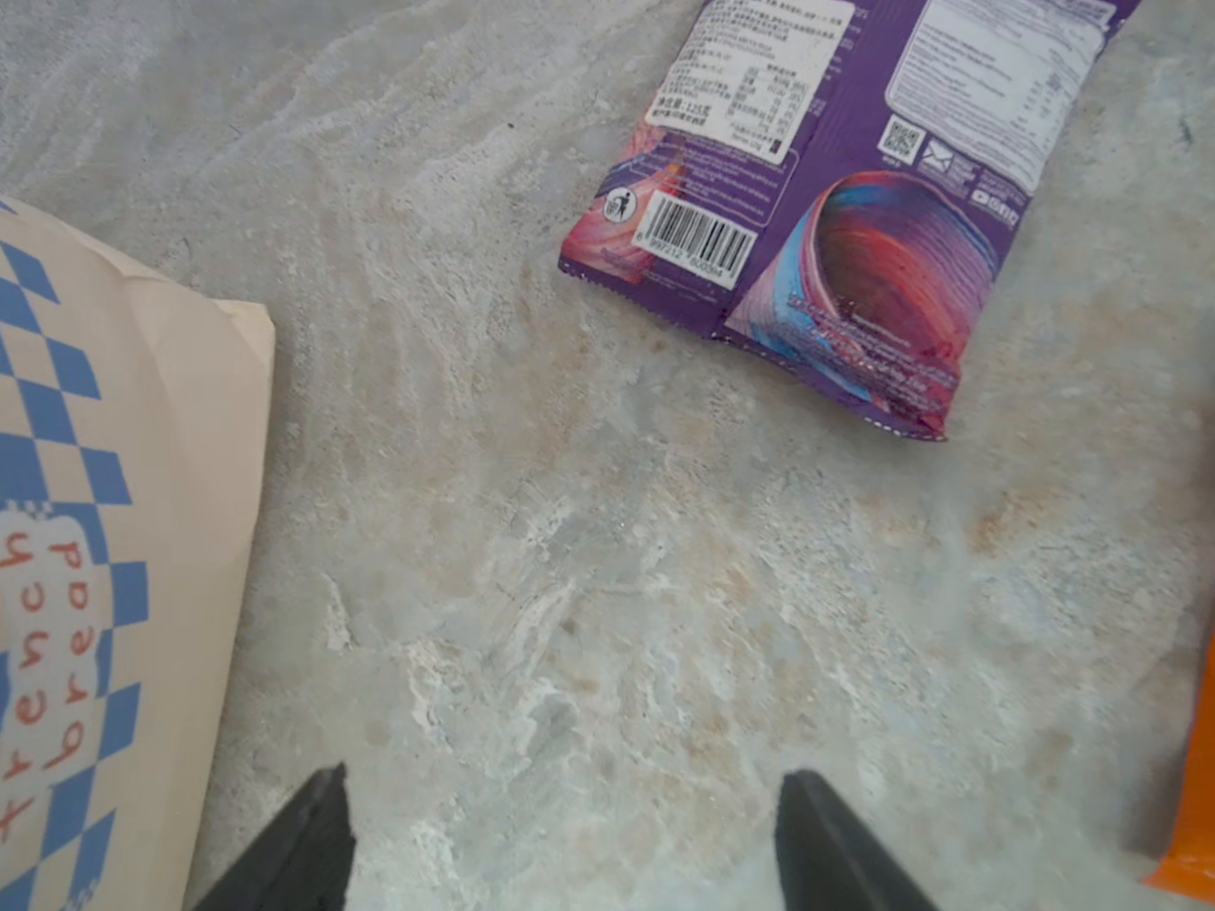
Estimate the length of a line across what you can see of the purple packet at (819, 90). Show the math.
Actual span ≈ 12.3 cm
Endpoints: (690, 29), (1033, 192)
Span in the image = √((1033 − 690)² + (192 − 29)²) = 380 px
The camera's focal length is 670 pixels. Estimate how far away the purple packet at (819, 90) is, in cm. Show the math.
Depth = focal length × actual span ÷ span in the image = 670 × 12.3 ÷ 380 = 21.7 cm
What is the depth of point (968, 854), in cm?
19.3
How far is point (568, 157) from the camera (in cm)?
25.3
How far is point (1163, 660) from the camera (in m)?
0.196
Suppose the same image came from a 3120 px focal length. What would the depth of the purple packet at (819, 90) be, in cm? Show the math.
Depth = focal length × actual span ÷ span in the image = 3120 × 12.3 ÷ 380 = 101.0 cm
